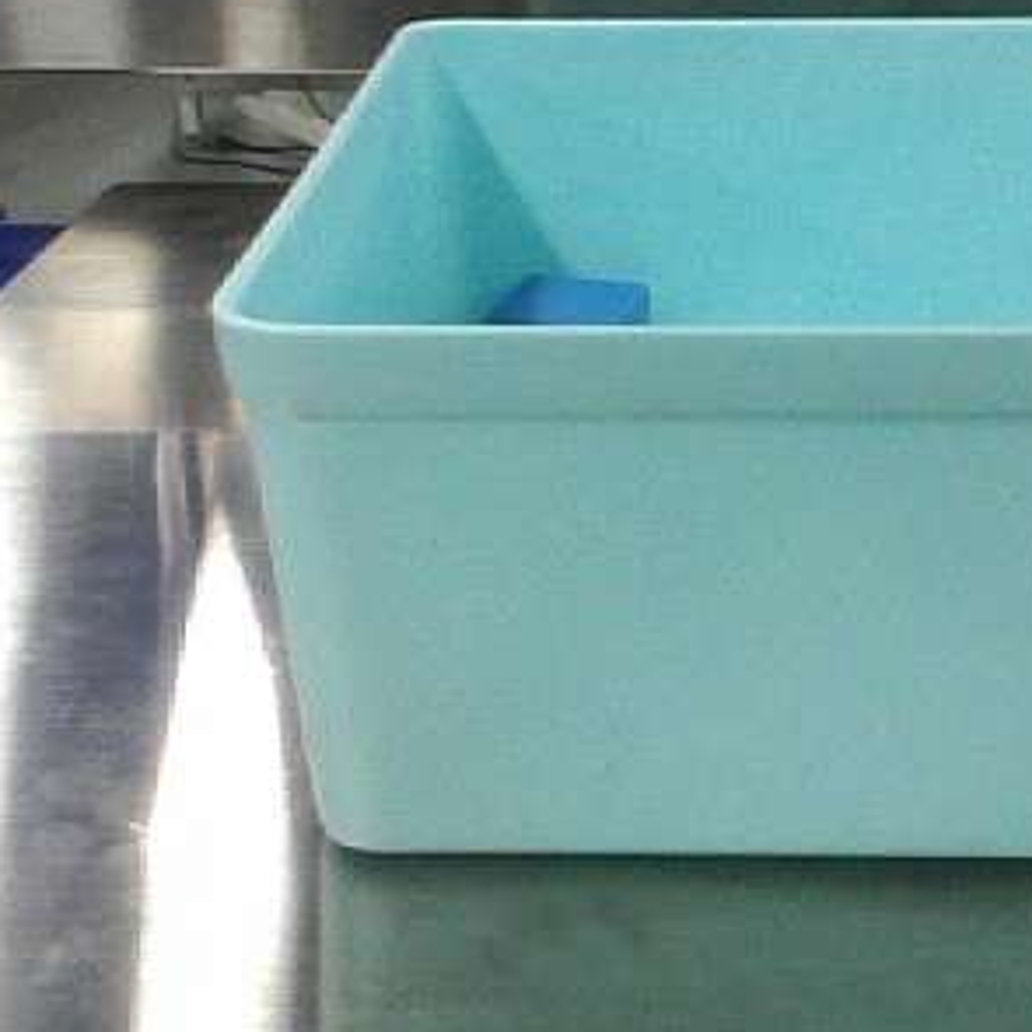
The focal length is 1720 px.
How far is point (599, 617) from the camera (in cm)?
27.3
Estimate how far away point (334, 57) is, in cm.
65.6
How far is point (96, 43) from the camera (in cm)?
66.1
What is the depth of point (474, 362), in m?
0.250
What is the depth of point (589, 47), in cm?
46.9
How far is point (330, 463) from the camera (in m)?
0.259
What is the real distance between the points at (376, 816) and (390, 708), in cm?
2.3
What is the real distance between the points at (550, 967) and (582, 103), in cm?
25.4
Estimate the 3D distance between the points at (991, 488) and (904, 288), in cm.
23.1
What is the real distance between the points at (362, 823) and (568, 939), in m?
0.041
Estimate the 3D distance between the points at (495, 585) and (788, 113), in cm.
23.9
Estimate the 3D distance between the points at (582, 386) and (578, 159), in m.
0.237
